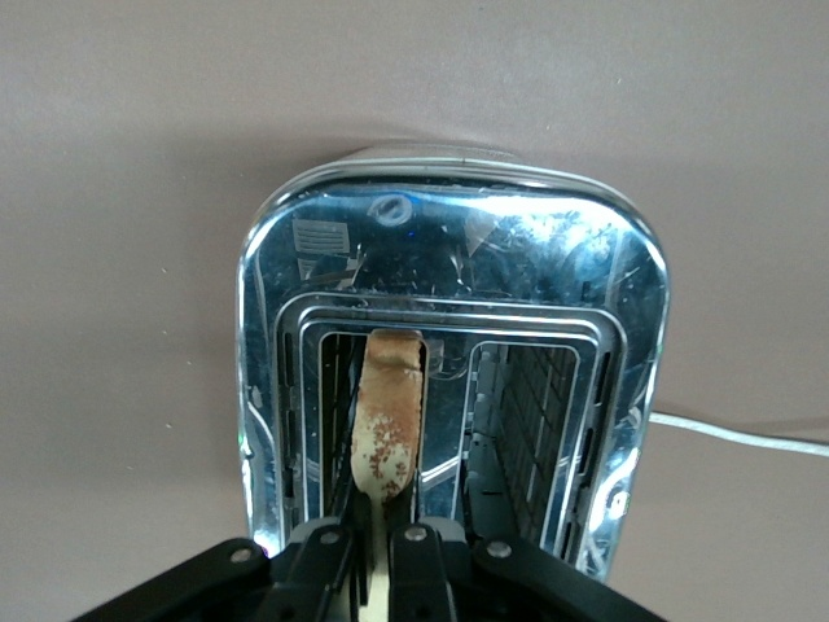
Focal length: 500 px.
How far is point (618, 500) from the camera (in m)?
0.19
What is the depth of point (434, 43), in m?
0.30
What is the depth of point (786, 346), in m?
0.36
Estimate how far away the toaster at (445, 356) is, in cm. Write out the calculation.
Physical size: about 14.6 cm
Edges: (237, 341), (656, 373)
Size in the image = sqrt((656 - 237)^2 + (373 - 341)^2) = 420 px
Distance = focal length * physical size / size in the image = 500 * 14.6 / 420 = 17.4 cm
